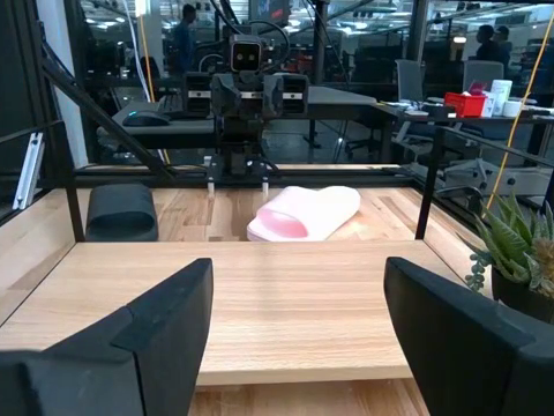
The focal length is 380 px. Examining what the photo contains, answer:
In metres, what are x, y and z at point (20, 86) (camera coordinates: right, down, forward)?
(-0.462, -0.219, 0.656)

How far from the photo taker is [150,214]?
0.521 metres

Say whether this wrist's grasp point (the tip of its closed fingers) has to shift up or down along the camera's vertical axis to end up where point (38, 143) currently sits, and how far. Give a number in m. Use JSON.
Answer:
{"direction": "up", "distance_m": 0.138}

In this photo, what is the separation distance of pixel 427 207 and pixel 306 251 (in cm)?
15.8

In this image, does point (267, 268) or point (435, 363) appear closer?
point (435, 363)

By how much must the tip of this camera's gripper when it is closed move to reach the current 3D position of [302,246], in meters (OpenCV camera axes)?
(0.022, 0.026, 0.327)

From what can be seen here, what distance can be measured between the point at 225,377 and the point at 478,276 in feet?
0.896

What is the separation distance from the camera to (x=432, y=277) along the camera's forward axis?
0.091 meters

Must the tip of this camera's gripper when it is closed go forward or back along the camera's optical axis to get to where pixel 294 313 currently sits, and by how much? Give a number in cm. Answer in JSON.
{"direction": "forward", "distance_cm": 21.2}

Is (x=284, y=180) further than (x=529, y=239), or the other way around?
(x=284, y=180)

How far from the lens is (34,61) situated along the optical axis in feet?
2.085

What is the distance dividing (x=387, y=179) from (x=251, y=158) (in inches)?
11.54

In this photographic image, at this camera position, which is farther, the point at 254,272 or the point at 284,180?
the point at 284,180

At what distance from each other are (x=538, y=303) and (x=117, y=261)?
0.403 metres

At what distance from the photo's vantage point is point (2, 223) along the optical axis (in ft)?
1.851

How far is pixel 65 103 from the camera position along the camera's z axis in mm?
749

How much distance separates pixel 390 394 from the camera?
299 mm

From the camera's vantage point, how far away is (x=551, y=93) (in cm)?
360.0

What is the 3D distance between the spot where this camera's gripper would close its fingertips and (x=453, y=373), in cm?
4.6

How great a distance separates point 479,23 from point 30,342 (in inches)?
174.14

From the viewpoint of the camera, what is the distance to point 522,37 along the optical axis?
367.4cm

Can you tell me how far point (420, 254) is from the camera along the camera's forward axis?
0.427 meters

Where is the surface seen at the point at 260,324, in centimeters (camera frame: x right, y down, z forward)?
(-1.4, 9.5, 30.6)

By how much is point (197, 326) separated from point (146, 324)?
24mm

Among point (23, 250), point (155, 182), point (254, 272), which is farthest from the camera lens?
point (155, 182)

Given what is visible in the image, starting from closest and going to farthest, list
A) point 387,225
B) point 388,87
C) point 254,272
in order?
point 254,272 → point 387,225 → point 388,87

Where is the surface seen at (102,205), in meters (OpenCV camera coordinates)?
(-0.244, -0.004, 0.514)
